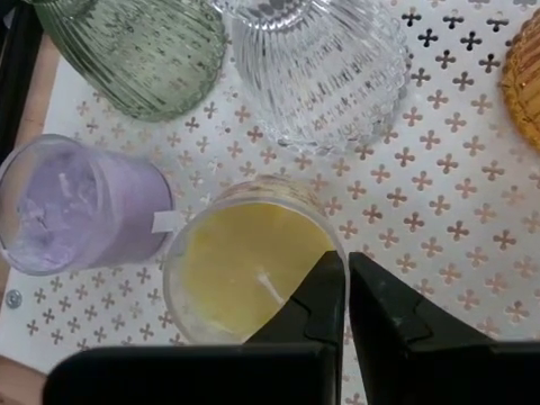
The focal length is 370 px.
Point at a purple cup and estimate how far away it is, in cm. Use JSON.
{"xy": [77, 208], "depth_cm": 13.9}
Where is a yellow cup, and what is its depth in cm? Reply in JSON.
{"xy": [248, 264], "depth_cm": 11.4}
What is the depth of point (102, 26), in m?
0.14
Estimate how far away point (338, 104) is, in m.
0.13
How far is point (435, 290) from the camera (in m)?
0.14
